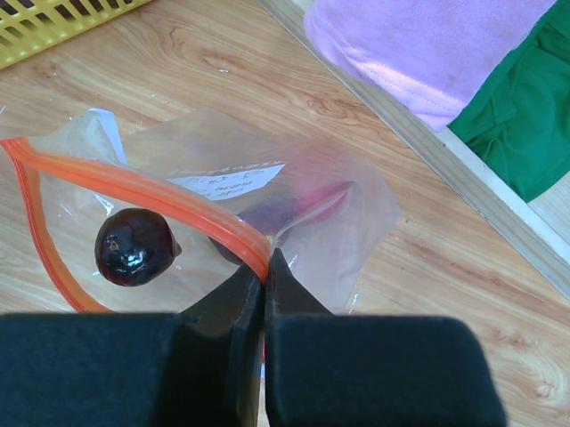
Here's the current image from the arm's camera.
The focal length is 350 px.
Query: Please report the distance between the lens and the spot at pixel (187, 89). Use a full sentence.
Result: The range from the camera to the spot at pixel (187, 89) is 376 mm.
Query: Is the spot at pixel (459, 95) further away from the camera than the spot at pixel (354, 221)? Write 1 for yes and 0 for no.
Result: 0
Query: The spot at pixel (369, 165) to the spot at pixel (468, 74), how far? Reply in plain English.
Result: Straight-line distance, the spot at pixel (369, 165) to the spot at pixel (468, 74): 226 mm.
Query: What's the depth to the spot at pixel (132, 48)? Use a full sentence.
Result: Measured from the camera, the spot at pixel (132, 48) is 374 mm away.
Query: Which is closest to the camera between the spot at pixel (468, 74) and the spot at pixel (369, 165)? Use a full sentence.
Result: Of the spot at pixel (468, 74) and the spot at pixel (369, 165), the lower depth value goes to the spot at pixel (468, 74).
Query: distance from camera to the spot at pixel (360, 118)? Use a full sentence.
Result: The distance between the lens and the spot at pixel (360, 118) is 391 mm.
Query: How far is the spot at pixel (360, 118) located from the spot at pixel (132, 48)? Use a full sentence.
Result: As the crow flies, the spot at pixel (360, 118) to the spot at pixel (132, 48) is 262 mm.
